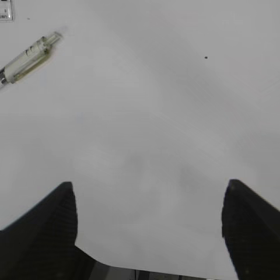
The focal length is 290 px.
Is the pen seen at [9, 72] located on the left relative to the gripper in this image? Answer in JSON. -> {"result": true}
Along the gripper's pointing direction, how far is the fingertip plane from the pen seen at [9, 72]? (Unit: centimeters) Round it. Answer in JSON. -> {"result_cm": 15}
